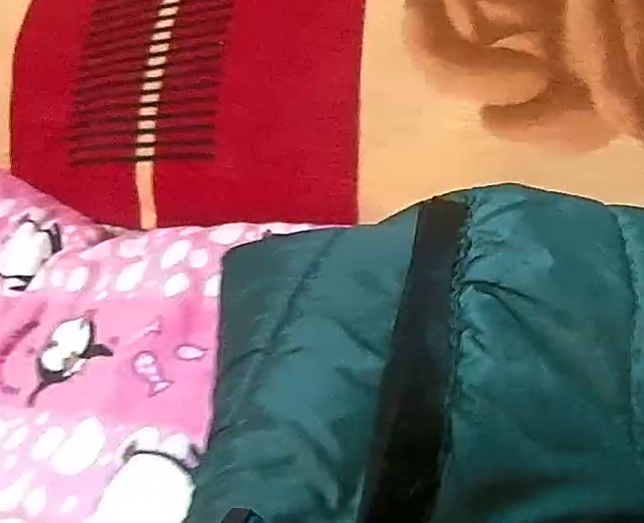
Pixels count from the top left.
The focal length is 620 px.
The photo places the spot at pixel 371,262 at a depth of 20.2 centimeters.
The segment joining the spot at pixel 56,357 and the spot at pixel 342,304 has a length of 16.6 centimeters.
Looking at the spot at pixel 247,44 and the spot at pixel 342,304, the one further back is the spot at pixel 247,44.
